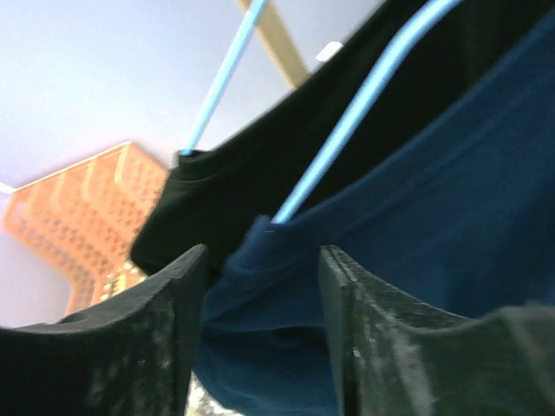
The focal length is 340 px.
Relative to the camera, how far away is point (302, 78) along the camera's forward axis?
34.4cm

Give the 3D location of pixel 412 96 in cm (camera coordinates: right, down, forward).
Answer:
(9.1, -7.7, 23.2)

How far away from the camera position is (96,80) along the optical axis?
0.48 meters

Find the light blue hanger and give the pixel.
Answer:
(346, 131)

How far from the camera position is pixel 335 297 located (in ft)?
0.38

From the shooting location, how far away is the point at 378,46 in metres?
0.20

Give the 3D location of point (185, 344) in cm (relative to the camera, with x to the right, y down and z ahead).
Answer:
(-3.1, 4.5, 11.3)

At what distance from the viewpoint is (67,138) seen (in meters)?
0.58

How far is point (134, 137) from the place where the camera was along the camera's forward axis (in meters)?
0.58

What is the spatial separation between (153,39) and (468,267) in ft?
1.43

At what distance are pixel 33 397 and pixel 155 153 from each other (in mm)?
616

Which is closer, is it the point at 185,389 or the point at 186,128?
the point at 185,389

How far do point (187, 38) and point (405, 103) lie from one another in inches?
12.52

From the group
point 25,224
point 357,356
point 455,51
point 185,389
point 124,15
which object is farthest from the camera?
point 25,224

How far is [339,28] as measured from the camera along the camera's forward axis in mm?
419

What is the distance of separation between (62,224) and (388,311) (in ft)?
2.50

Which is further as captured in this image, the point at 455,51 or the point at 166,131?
the point at 166,131

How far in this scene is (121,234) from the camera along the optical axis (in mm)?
624
